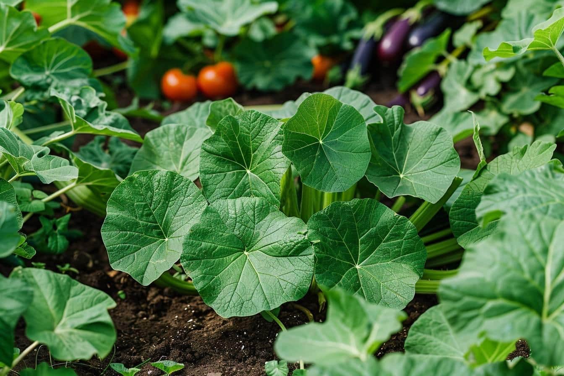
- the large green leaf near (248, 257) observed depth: 100cm.
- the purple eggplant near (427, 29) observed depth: 155cm.
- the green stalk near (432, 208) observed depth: 108cm.
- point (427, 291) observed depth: 106cm.
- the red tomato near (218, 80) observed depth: 156cm.
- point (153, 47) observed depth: 159cm.
